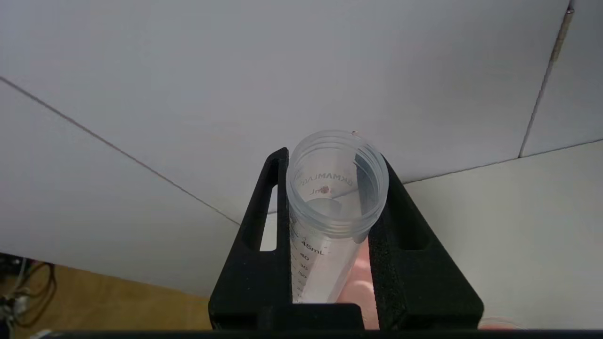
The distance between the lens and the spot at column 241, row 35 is 8.3 inches.
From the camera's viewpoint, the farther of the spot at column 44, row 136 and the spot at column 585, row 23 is the spot at column 44, row 136.
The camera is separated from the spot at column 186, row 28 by 8.1 inches.
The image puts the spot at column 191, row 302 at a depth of 52.3 inches.
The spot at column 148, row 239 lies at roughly 20.6 inches from the camera.
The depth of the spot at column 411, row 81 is 9.9 inches.
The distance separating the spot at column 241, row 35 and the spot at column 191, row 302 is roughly 54.3 inches.
